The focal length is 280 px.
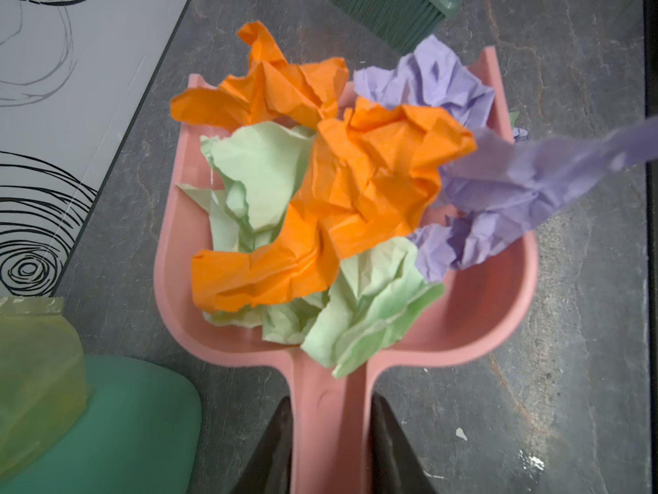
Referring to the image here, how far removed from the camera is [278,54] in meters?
0.113

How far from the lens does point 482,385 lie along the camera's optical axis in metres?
0.253

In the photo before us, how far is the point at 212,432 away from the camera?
11.93 inches

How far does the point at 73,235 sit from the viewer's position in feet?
1.556

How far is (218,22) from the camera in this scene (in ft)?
1.678

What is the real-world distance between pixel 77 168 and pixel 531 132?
664mm

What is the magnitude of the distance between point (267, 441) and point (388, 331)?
40 millimetres

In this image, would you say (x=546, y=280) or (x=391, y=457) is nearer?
(x=391, y=457)

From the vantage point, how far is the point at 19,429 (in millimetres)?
152

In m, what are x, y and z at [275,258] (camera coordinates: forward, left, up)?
(0.082, 0.016, -0.003)

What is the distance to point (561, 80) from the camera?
1.035ft

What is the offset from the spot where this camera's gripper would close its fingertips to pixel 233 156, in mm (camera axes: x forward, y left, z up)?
(5, 35, 81)

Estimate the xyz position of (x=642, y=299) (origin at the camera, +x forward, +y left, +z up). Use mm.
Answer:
(240, -280, -43)

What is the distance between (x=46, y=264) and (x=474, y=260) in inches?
24.17

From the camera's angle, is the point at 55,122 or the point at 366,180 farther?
the point at 55,122

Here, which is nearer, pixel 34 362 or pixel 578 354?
pixel 34 362

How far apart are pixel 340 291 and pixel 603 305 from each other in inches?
11.74

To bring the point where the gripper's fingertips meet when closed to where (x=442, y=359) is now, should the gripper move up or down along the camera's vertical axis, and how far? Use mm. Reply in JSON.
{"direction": "up", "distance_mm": 20}

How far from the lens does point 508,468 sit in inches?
9.10

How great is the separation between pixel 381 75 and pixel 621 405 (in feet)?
1.029

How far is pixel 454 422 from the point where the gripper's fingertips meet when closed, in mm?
218

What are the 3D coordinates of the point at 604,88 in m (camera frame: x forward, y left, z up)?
(0.300, -0.304, 0.163)

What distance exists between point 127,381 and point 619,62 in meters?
0.590

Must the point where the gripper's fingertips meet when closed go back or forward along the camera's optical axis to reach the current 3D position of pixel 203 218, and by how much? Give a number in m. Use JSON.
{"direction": "forward", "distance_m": 0.036}

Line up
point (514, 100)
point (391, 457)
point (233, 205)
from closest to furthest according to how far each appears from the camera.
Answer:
point (391, 457)
point (233, 205)
point (514, 100)

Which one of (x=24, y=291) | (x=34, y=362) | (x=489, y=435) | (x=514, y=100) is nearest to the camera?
(x=34, y=362)

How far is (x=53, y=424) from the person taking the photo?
0.165 m
